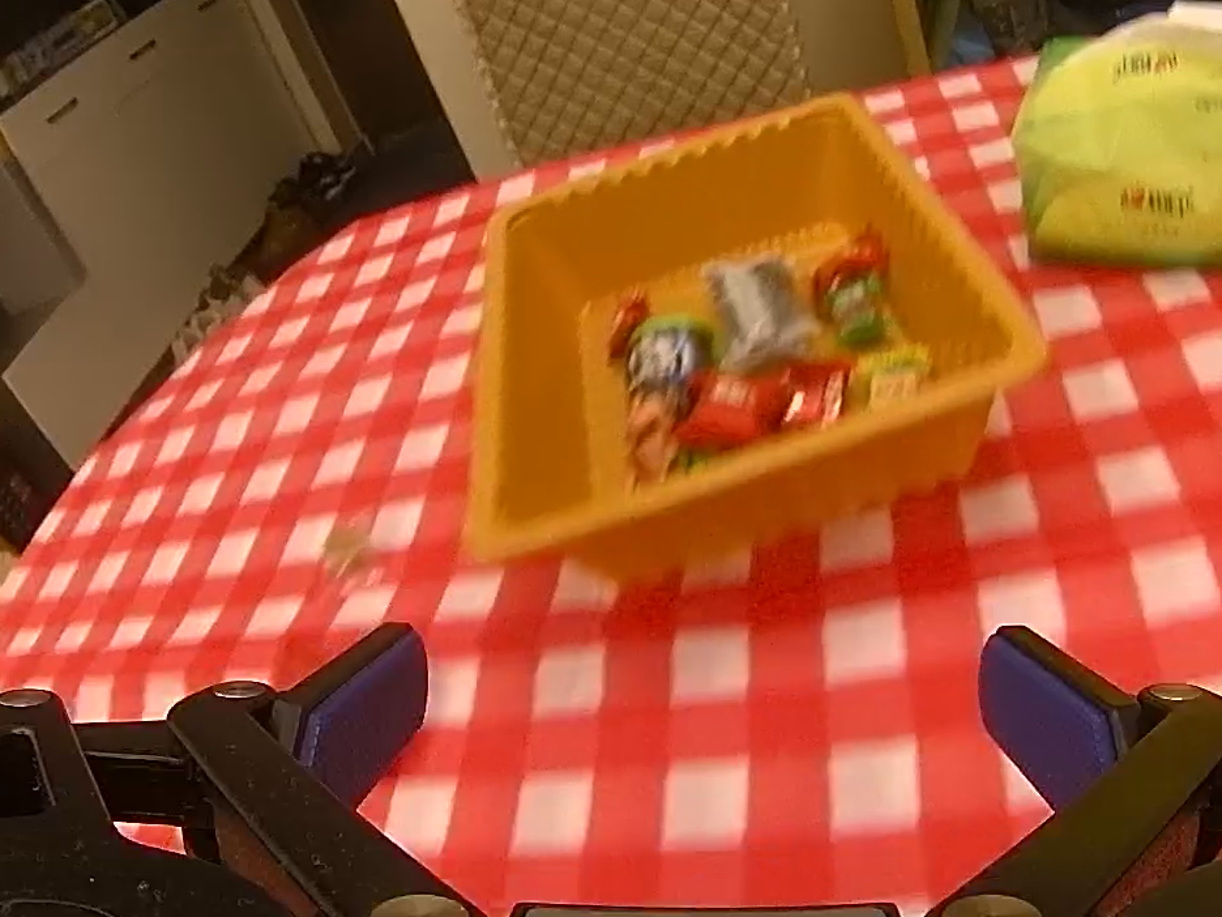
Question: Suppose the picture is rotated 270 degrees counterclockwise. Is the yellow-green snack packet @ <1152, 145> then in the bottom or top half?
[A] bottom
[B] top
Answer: A

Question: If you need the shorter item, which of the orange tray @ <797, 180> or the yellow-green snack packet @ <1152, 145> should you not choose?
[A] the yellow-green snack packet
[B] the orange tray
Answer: B

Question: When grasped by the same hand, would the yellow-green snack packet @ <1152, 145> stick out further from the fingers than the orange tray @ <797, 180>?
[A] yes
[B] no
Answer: B

